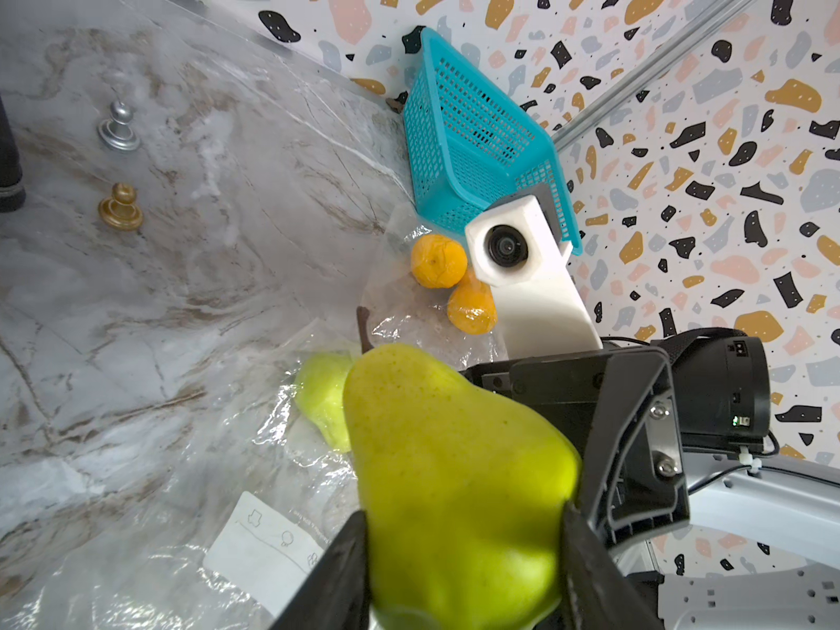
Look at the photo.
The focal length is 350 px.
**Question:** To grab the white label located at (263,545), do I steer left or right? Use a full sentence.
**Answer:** With the gripper as reference, the white label located at (263,545) sits to the left.

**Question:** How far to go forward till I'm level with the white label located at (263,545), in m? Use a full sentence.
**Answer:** The approach-axis offset between the TCP and the white label located at (263,545) is 0.114 m.

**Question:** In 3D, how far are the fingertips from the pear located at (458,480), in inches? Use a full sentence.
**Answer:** Measured from the fingertips, the pear located at (458,480) is 0.6 in away.

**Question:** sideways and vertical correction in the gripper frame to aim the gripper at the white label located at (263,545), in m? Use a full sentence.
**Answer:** The sideways and vertical offset from the gripper's axis to the white label located at (263,545) is 0.159 m left and 0.181 m down.

